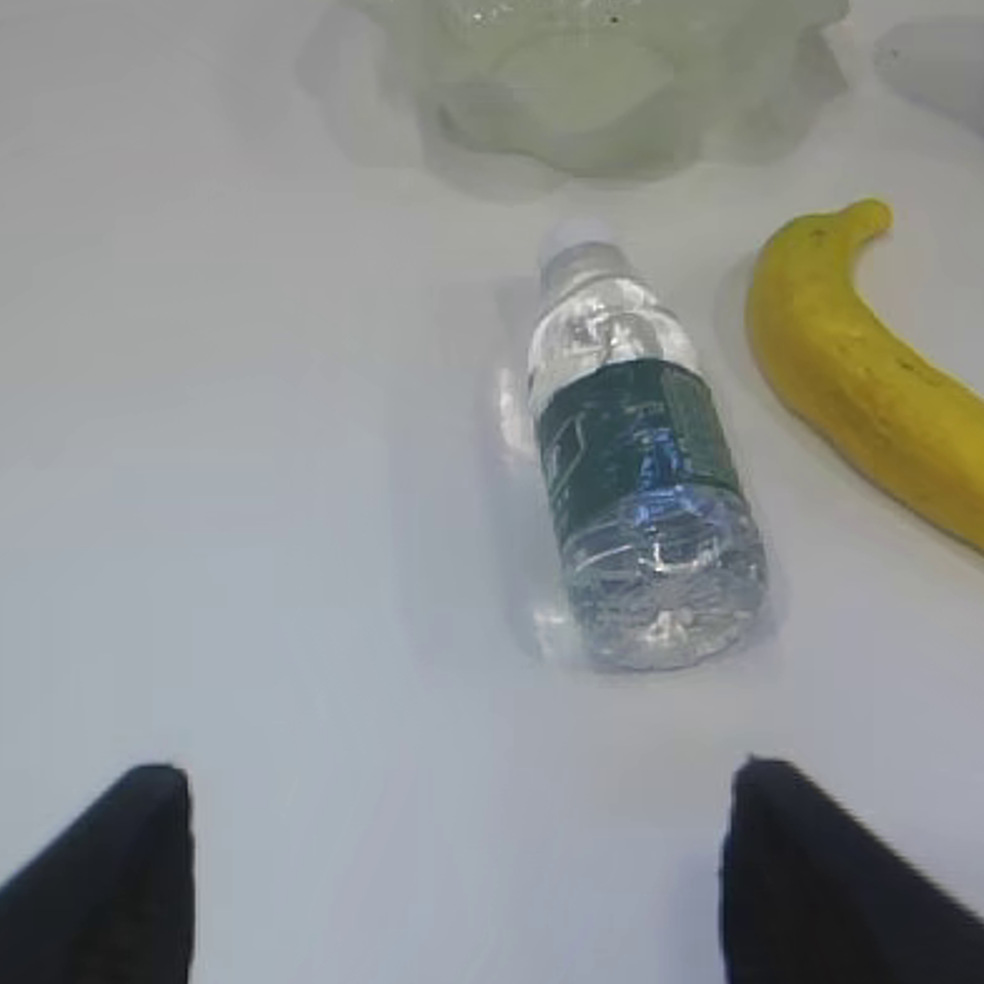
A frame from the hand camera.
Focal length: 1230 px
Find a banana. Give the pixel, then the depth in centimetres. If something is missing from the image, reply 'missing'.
(937, 411), 40 cm
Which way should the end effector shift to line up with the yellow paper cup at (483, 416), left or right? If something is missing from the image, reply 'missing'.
missing
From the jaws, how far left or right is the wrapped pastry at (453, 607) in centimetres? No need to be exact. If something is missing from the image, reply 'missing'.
missing
